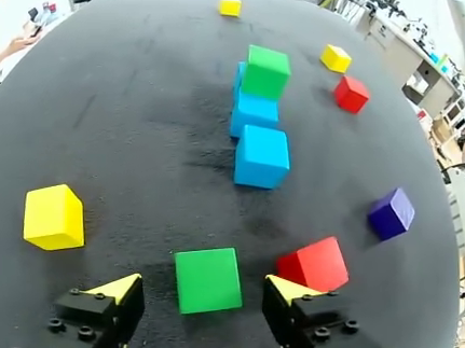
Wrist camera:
Prompt: Can I get the width of the loose green cube, in millimeters?
Response: 30 millimetres

Prompt: Along the viewing direction, how far away is the loose green cube, in millimeters?
Response: 100 millimetres

